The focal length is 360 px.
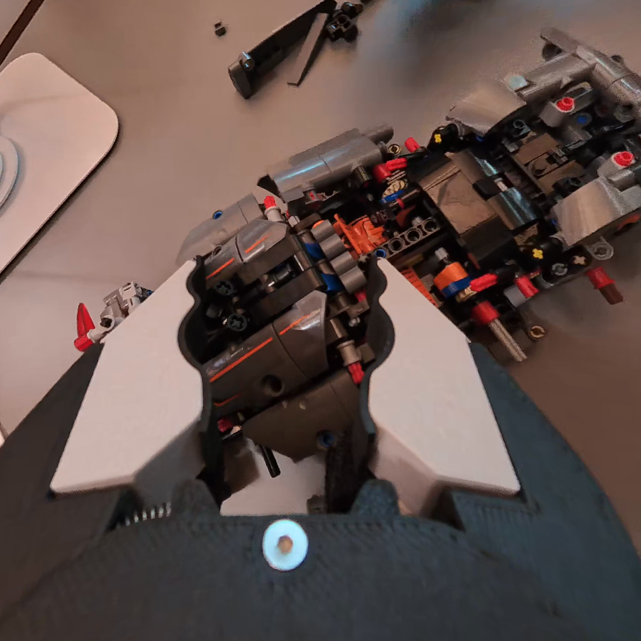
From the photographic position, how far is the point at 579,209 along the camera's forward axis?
0.436 ft

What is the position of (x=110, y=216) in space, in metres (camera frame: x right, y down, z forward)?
(-0.145, -0.072, 0.228)

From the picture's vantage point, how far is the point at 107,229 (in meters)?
0.226

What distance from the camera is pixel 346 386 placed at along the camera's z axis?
13.0 cm

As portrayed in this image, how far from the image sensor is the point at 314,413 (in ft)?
0.433

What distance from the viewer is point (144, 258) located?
0.709ft

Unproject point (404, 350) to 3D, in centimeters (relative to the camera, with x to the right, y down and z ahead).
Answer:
(2.0, 0.7, 9.1)

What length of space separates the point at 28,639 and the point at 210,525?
0.074 feet

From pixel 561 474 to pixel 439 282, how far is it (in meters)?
0.090

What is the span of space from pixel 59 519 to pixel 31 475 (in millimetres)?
11

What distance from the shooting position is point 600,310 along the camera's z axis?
16.9 centimetres

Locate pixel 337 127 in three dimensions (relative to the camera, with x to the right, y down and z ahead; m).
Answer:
(0.009, -0.118, 0.211)

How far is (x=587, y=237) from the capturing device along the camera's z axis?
13.3cm

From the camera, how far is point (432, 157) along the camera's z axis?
150 mm

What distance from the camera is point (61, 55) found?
271mm

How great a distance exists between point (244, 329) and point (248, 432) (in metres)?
0.038
